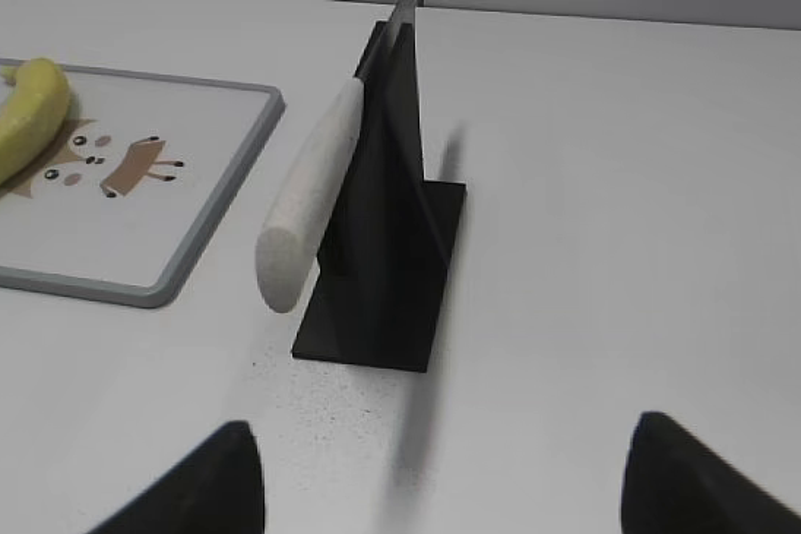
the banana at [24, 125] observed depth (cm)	49
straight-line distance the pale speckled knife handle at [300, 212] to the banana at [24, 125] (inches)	14
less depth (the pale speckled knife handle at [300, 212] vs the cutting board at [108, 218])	pale speckled knife handle
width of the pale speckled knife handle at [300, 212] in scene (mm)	21
